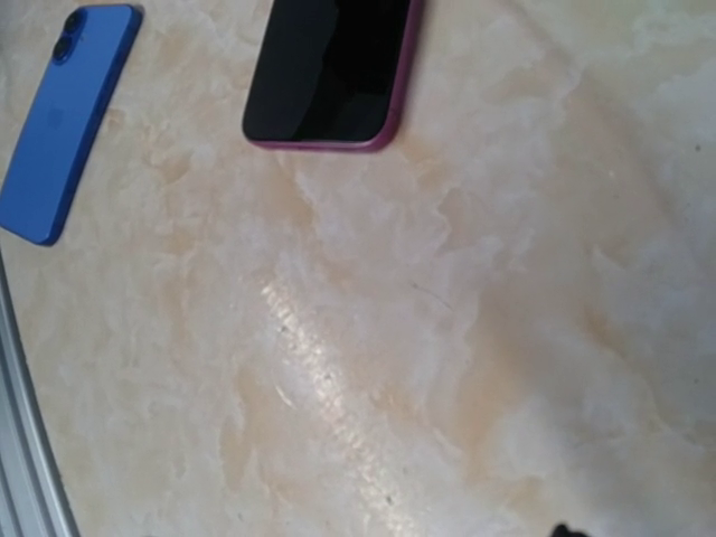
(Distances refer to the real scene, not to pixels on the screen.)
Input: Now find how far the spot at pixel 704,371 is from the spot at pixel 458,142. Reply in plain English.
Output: Roughly 11.3 cm in a straight line.
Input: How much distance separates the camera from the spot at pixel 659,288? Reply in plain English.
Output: It's roughly 16.3 cm from the lens.
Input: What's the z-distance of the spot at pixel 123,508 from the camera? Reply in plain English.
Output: I'd estimate 24.2 cm.
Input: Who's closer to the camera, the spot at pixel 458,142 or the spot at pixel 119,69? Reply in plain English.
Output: I'd say the spot at pixel 458,142.
